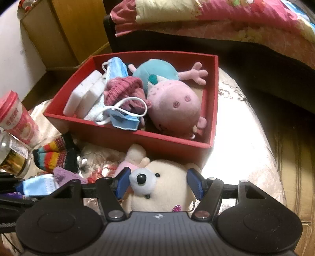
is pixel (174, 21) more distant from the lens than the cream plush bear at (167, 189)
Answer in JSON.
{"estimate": true}
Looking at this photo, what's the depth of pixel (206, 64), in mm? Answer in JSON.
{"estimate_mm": 232}
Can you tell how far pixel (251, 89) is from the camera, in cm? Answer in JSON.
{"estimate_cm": 39.8}
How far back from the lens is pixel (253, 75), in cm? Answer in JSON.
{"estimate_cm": 35.0}
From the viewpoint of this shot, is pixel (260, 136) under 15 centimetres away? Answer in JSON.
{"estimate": false}
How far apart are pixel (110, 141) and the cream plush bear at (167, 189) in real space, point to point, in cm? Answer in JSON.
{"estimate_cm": 10.6}
